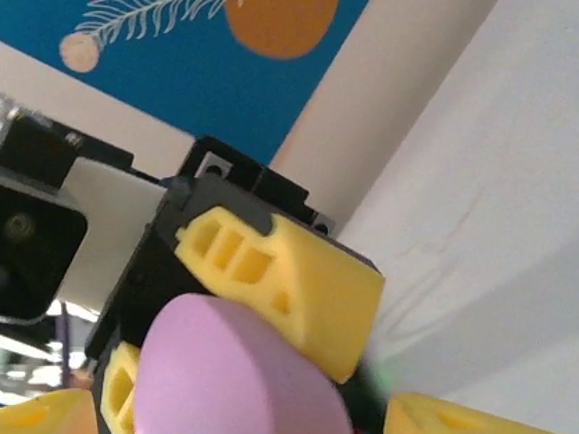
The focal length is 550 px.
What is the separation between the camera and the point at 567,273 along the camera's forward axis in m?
0.476

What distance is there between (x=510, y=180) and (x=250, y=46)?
0.369 m

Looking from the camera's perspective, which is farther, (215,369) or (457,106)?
(457,106)

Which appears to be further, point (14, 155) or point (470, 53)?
point (470, 53)

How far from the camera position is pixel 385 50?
30.58 inches

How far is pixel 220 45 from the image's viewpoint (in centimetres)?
72.1

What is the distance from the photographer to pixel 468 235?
59.3cm

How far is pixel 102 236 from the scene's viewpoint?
0.601 feet

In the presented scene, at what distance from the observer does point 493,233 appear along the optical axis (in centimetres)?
56.4

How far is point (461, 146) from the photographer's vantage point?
0.664 metres

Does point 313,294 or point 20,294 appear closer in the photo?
point 313,294

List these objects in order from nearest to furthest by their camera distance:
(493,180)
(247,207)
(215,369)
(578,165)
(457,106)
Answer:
1. (215,369)
2. (247,207)
3. (578,165)
4. (493,180)
5. (457,106)

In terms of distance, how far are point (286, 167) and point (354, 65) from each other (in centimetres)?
17.2

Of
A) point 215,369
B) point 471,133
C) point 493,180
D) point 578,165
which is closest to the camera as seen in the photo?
point 215,369

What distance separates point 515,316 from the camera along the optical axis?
0.501m

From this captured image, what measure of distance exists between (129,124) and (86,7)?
158mm

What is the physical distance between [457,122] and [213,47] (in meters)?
0.326

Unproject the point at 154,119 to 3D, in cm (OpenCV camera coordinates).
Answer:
(-18.7, -13.5, 74.4)

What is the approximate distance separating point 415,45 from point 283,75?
0.190 meters

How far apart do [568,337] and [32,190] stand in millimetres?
432

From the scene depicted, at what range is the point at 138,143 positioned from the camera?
0.753 metres

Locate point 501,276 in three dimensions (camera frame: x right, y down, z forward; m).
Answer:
(0.198, 0.056, 0.533)

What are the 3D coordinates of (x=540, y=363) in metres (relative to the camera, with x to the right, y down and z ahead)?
(0.202, 0.119, 0.461)
